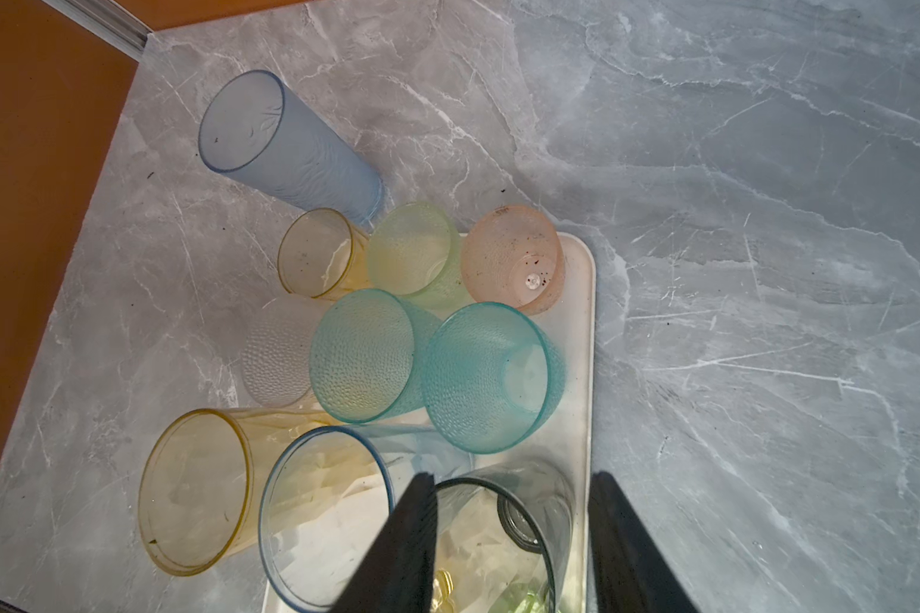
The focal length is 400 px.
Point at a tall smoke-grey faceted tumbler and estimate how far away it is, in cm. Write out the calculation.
Position in the image: (260, 115)
Edge pixels: (276, 196), (313, 110)
Size in pixels = sqrt((313 - 276)^2 + (196 - 110)^2) = 94 px
Actual size: about 7.3 cm
Depth = focal length * actual size / size in pixels = 400 * 7.3 / 94 = 31.1 cm
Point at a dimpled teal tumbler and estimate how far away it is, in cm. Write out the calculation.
Position in the image: (494, 366)
Edge pixels: (437, 429), (538, 328)
Size in pixels = sqrt((538 - 437)^2 + (429 - 328)^2) = 143 px
Actual size: about 7.9 cm
Depth = focal length * actual size / size in pixels = 400 * 7.9 / 143 = 22.1 cm
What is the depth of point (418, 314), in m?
0.260
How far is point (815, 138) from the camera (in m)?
0.325
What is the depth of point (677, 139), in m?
0.356
